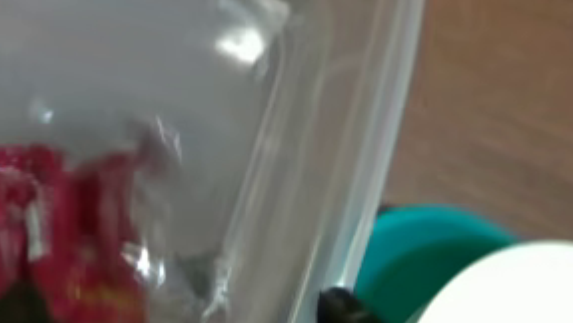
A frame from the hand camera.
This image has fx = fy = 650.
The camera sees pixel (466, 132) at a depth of 28.7 centimeters.
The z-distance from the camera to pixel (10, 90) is 24.0 centimeters.
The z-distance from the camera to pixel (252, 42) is 26.9 centimeters.
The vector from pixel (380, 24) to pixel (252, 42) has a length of 10.7 centimeters.
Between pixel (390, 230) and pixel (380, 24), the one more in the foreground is pixel (380, 24).
